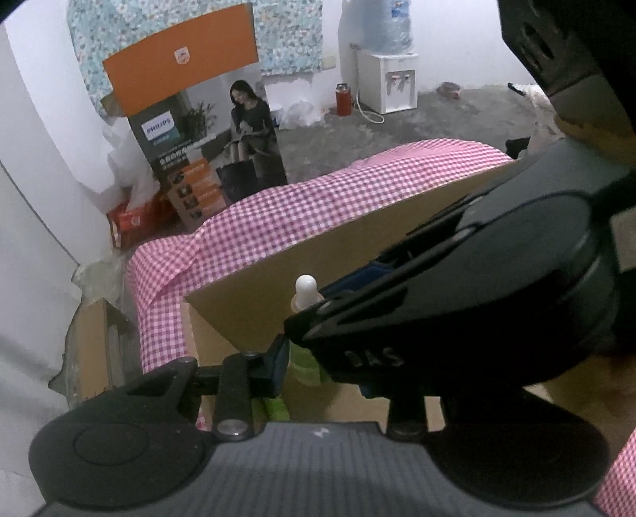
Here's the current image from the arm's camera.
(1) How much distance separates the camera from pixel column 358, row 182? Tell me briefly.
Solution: About 36.5 cm from the camera.
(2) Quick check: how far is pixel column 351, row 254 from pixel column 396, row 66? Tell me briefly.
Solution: approx 146.9 cm
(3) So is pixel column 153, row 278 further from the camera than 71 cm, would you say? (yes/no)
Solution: No
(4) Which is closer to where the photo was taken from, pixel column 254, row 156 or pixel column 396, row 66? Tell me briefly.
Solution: I'd say pixel column 254, row 156.
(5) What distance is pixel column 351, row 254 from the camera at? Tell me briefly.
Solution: 21.4 cm.
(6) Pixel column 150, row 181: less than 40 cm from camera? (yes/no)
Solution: No
